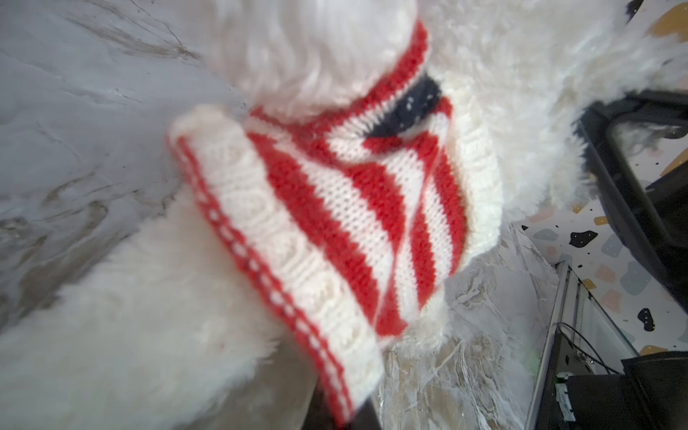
Depth-wise, of the spot at pixel (625, 187) and the spot at pixel (123, 179), the nearer is the spot at pixel (625, 187).
Comparing the spot at pixel (339, 223) with the spot at pixel (494, 197), the object at greater depth is the spot at pixel (494, 197).
The distance from the spot at pixel (123, 179) to the spot at pixel (625, 187) is 28 cm.
